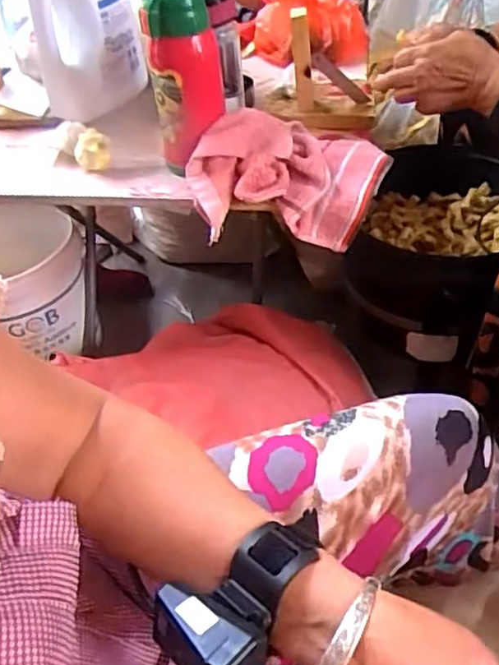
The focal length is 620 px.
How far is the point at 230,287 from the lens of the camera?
1395 millimetres

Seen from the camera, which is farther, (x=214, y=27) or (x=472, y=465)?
(x=214, y=27)

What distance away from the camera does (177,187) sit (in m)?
0.745

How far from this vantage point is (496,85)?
2.197 ft

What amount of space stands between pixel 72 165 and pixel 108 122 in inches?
4.84

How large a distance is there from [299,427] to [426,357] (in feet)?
1.508

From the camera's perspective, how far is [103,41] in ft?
2.686

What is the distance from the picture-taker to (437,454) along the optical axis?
19.08 inches

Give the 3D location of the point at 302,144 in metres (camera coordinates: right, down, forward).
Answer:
(0.064, -0.226, 0.741)

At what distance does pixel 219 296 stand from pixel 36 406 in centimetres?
105.3

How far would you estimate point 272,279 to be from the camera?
1.362m

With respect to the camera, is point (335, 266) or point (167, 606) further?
point (335, 266)

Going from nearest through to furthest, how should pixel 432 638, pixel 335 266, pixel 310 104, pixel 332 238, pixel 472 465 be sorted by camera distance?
pixel 432 638 < pixel 472 465 < pixel 332 238 < pixel 310 104 < pixel 335 266

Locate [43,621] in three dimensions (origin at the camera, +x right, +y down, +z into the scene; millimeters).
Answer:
(-84, 119, 260)

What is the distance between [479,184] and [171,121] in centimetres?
53.3

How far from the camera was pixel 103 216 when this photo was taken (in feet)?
4.895

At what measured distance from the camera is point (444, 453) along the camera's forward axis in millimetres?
484

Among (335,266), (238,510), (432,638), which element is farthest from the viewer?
(335,266)

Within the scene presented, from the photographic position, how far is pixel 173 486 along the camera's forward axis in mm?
374

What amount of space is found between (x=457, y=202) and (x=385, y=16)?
0.538 m

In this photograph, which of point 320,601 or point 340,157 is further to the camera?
point 340,157

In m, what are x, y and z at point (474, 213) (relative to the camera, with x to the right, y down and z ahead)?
(0.351, -0.186, 0.958)

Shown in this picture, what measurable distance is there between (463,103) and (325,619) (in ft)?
1.975
